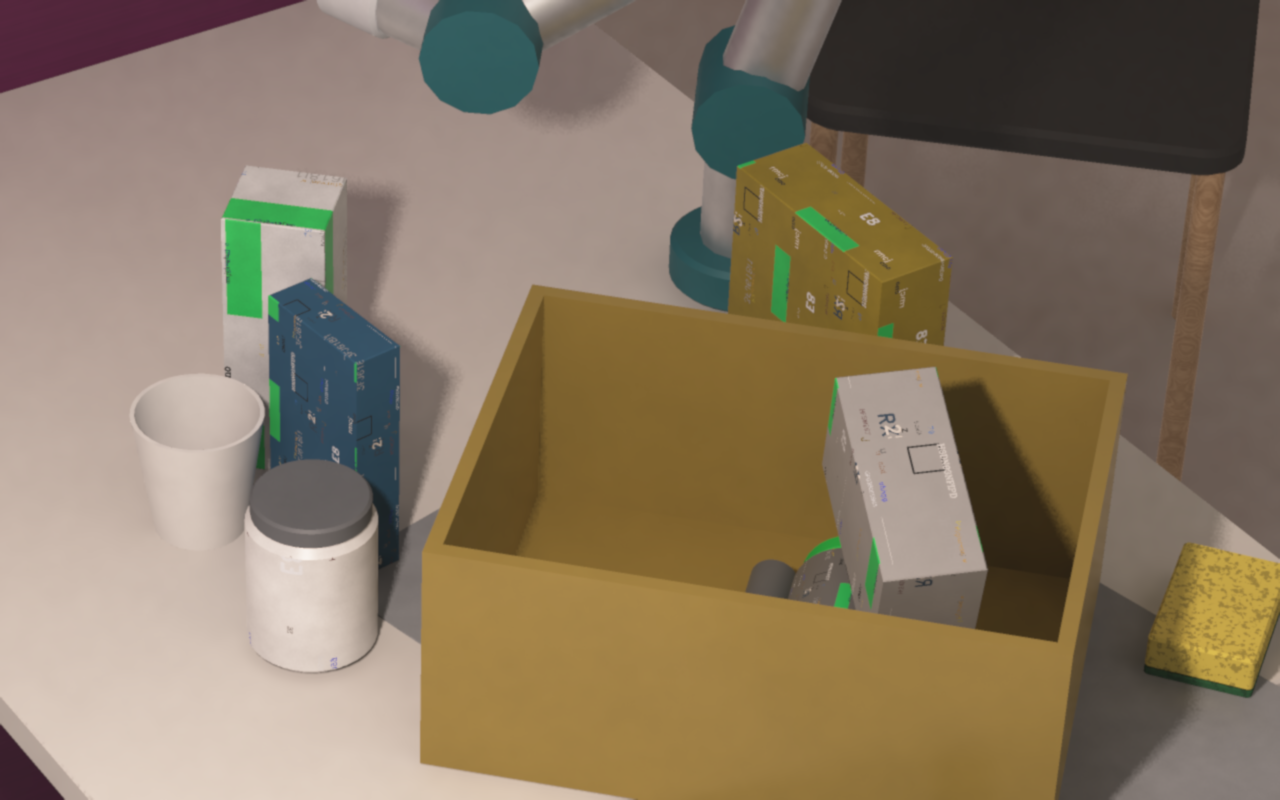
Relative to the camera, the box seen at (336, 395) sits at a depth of 2.70 m.
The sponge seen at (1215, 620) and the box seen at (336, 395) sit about 0.60 m from each other.
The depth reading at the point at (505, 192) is 3.17 m.
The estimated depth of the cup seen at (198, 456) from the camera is 2.73 m.
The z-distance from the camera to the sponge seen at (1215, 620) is 2.72 m.
